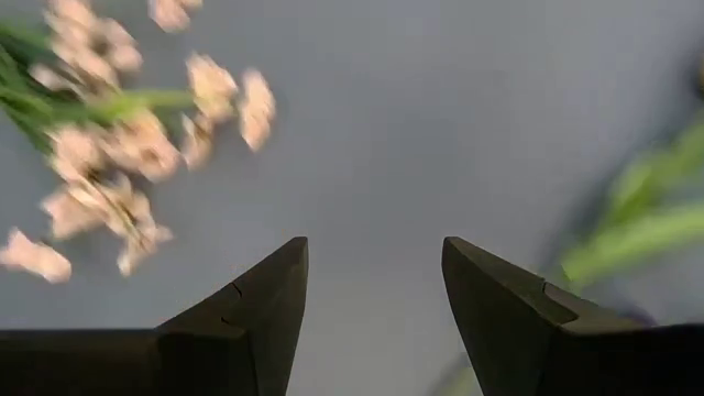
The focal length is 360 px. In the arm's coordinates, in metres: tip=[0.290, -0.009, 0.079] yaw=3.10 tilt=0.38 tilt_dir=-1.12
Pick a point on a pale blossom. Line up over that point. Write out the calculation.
Pale blossom: pixel (28, 256)
Going straight down, the gripper lands at: (398, 226)
Offset right in the picture: about -0.199 m
Offset up in the picture: about -0.018 m
Picture right, in the arm's axes = (cos(yaw), sin(yaw)) = (cos(3.10), sin(3.10)) = (-0.999, 0.042)
Picture up, in the arm's axes = (-sin(yaw), cos(yaw)) = (-0.042, -0.999)
Move = offset right * picture right + offset up * picture up = -0.199 * (-0.999, 0.042) + (-0.018) * (-0.042, -0.999) = (0.200, 0.010) m
Target = tip + move = (0.290, -0.009) + (0.200, 0.010) = (0.490, 0.001) m
Distance to move = sqrt(0.200^2 + 0.010^2) = 0.200 m
Lined up already (within 0.02 m)? 0.200 >= 0.02, so no
